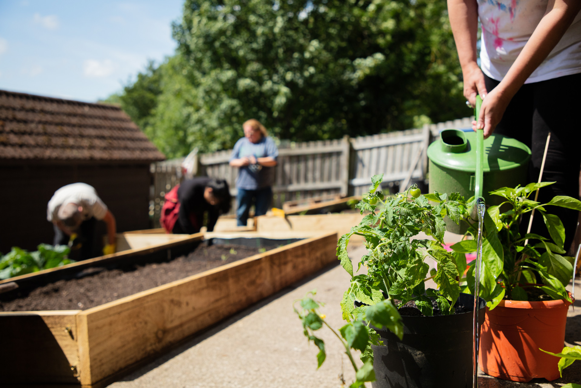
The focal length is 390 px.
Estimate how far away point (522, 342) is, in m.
1.31
